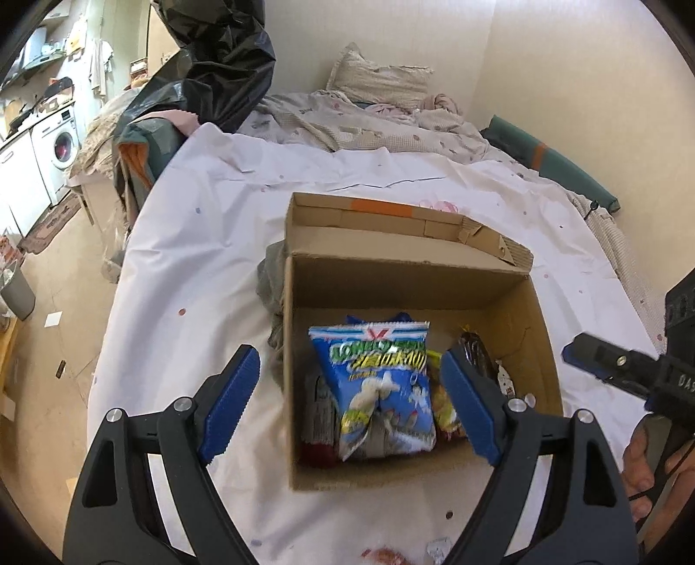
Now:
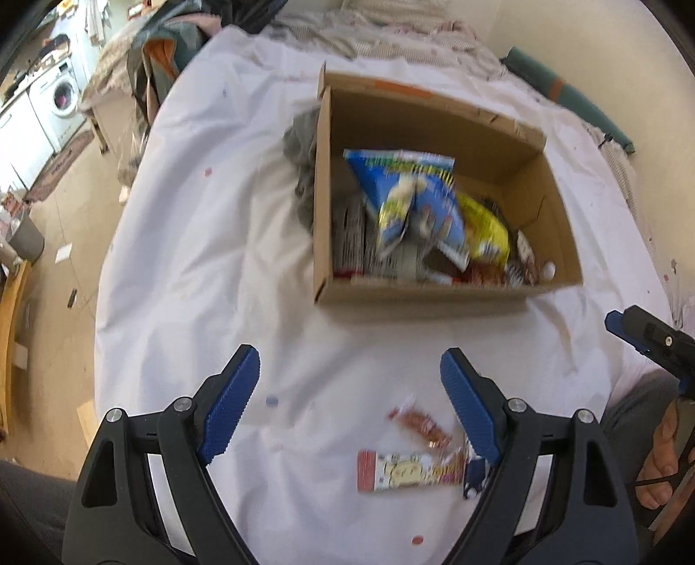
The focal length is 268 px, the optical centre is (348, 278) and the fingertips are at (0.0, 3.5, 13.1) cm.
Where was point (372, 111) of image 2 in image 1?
[340, 273]
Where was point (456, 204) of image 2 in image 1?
[425, 387]
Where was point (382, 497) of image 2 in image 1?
out of view
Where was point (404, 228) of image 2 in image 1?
[368, 427]
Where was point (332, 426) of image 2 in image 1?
[311, 562]
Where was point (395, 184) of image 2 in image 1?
[358, 390]
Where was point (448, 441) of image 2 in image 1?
out of view
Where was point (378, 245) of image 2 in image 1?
[341, 446]
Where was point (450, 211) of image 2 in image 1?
[417, 403]
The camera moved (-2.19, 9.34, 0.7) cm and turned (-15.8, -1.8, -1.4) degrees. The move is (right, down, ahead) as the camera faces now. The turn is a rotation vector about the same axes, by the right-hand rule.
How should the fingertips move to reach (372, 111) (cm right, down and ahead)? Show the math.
Match in image 1: (340, 273)
Lens distortion: too large to triangulate
Depth by eye ≈ 22.5 cm
Right of the camera ≈ 2.4 cm
Down from the camera ≈ -16.4 cm
From the fingertips = (right, down, depth) − fingertips = (2.4, -16.4, 22.5) − (0.0, 3.5, 13.1) = (2.4, -19.9, 9.4) cm
Between the fingers? no
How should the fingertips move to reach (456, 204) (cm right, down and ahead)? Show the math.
Match in image 1: (425, 387)
Lens distortion: too large to triangulate
Depth by eye ≈ 20.2 cm
Right of the camera ≈ 8.8 cm
Down from the camera ≈ -6.1 cm
From the fingertips = (right, down, depth) − fingertips = (8.8, -6.1, 20.2) − (0.0, 3.5, 13.1) = (8.8, -9.6, 7.1) cm
Between the fingers? no
